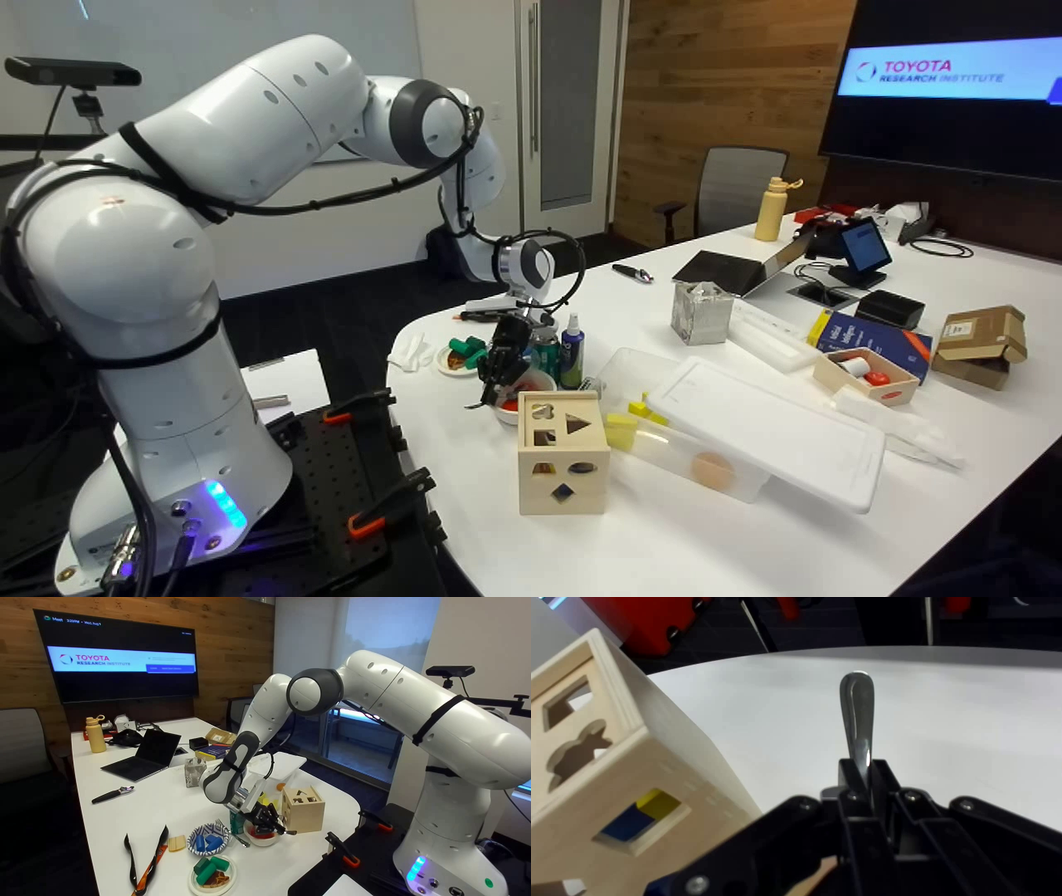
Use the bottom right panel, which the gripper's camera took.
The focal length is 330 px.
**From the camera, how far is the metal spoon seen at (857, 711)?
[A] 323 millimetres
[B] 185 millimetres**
[B] 185 millimetres

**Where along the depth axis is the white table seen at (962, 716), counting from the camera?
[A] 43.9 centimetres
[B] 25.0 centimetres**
[B] 25.0 centimetres

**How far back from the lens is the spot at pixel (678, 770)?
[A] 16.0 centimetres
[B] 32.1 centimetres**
[A] 16.0 centimetres

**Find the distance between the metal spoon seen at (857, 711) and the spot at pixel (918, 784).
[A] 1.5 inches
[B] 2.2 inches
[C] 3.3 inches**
[C] 3.3 inches

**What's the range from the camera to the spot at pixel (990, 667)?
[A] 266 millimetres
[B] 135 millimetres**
[A] 266 millimetres

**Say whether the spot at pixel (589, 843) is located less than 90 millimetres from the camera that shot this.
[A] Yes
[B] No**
[B] No

